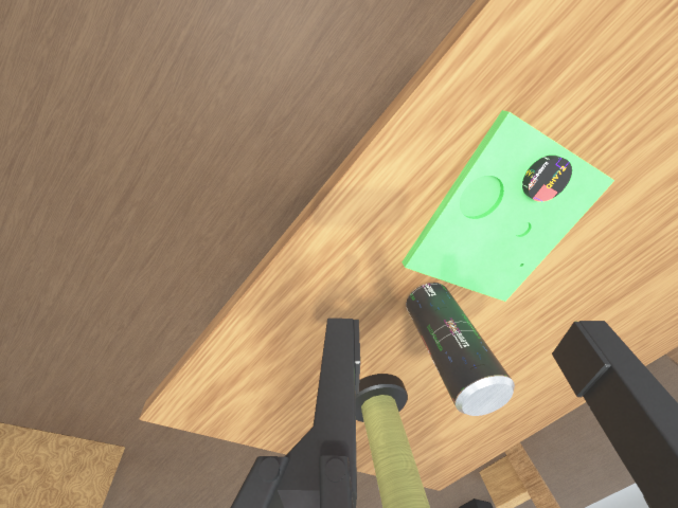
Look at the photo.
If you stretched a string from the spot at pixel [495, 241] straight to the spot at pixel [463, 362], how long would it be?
approximately 13.7 centimetres
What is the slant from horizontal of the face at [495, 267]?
approximately 0°
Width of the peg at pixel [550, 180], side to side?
approximately 4.2 centimetres
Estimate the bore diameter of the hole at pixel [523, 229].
approximately 1.8 centimetres
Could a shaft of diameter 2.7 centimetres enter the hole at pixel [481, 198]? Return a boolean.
true
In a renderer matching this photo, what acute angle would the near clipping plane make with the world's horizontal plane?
approximately 34°
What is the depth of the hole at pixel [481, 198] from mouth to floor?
approximately 0.6 centimetres
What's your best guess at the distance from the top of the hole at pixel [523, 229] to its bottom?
approximately 0.4 centimetres
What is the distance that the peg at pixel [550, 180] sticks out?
approximately 0.9 centimetres
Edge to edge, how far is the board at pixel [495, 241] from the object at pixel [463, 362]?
approximately 0.8 centimetres
